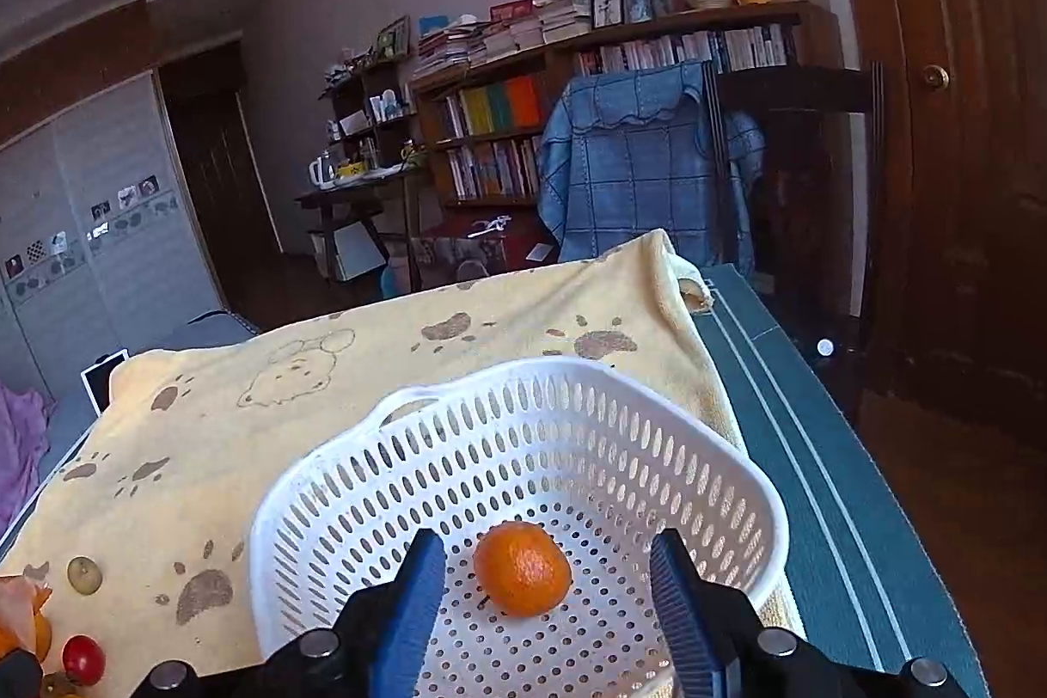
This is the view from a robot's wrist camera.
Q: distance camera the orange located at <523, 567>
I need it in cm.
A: That's 20.3 centimeters.
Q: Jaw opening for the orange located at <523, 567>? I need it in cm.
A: It measures about 3.5 centimeters.
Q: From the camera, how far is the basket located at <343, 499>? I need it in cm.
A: I'd estimate 21.9 centimeters.
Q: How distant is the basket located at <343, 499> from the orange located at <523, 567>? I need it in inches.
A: About 3.3 inches.
